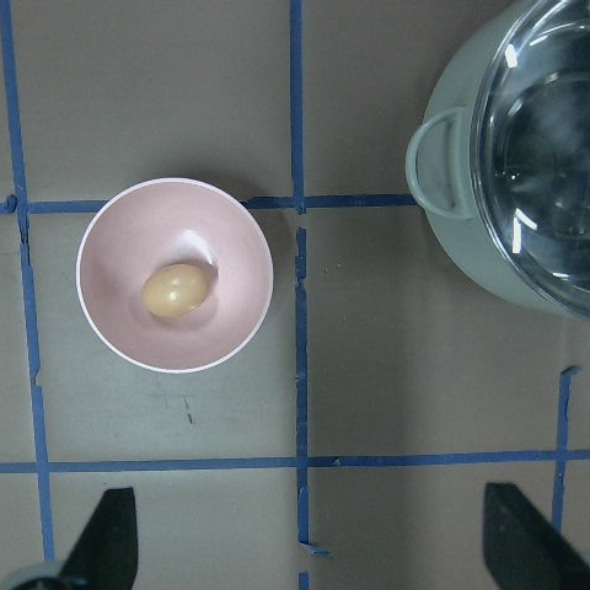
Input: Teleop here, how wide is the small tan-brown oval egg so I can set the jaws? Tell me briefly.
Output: Best guess: 5.4 centimeters.
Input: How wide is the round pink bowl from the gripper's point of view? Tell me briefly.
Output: 14.8 centimeters or so.
